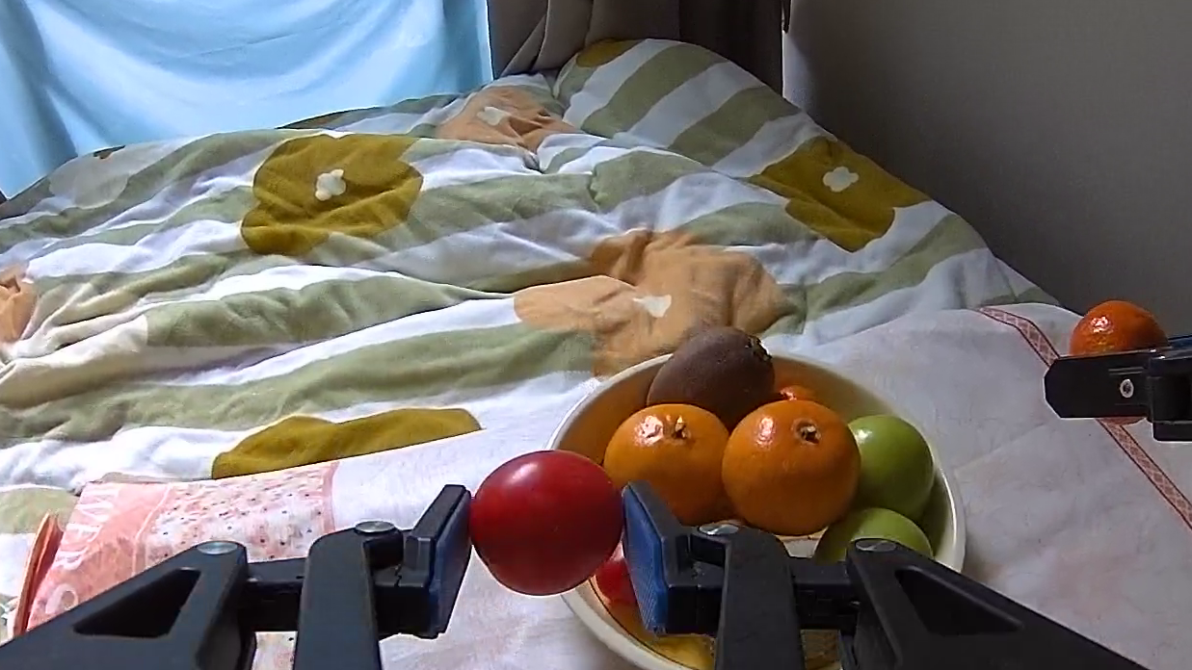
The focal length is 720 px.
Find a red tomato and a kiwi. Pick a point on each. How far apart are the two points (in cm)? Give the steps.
Red tomato: at (546, 515), depth ≈ 13.6 cm
Kiwi: at (723, 372), depth ≈ 34.3 cm
Offset across the image ≈ 8.7 cm
Depth offset = 34.3 - 13.6 = 20.7 cm
Total distance = √(offset across the image² + depth offset²) = √(8.7² + 20.7²) = 22.5 cm
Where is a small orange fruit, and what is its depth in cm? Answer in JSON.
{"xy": [792, 459], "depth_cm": 27.0}
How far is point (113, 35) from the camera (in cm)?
118.7
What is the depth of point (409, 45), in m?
1.42
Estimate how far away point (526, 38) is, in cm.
129.4
